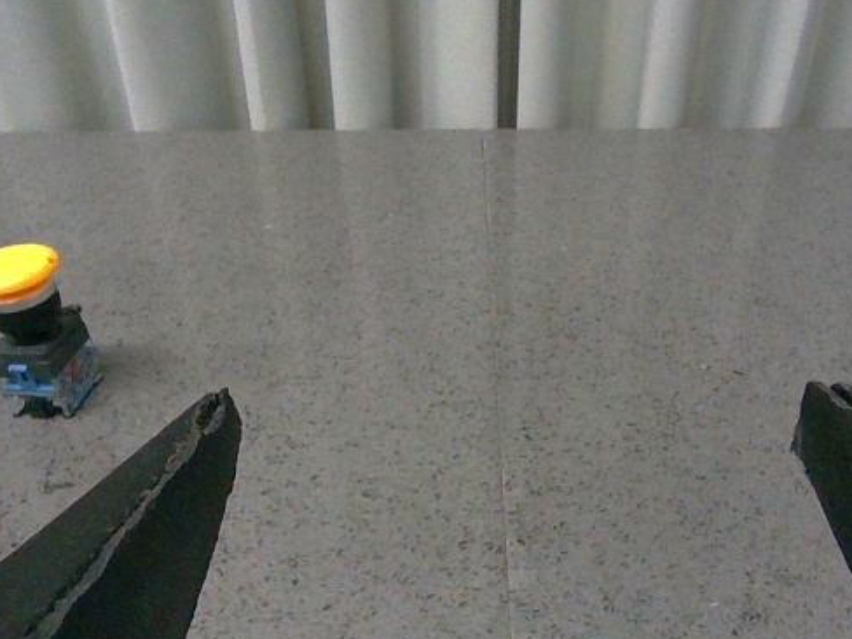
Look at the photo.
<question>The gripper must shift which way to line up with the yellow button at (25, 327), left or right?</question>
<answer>Left.</answer>
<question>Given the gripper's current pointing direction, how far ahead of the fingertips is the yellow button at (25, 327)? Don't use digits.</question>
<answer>One hundred sixty-seven millimetres.</answer>
